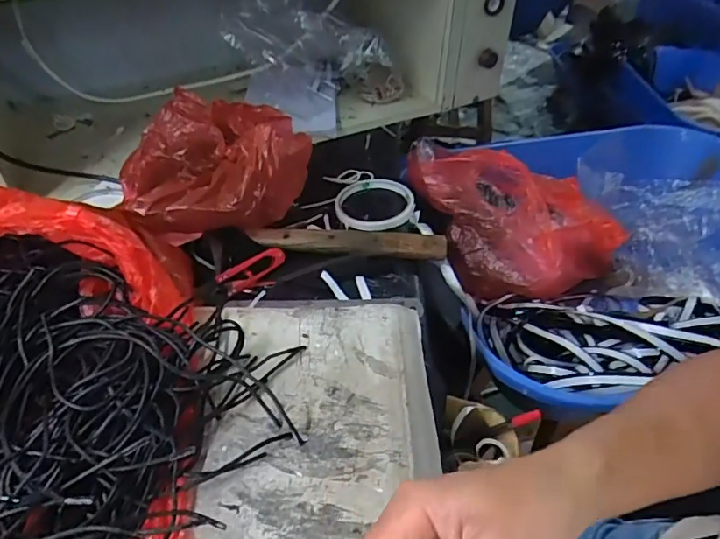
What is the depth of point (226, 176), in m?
0.486
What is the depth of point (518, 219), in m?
0.672
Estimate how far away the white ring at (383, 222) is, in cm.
56.9
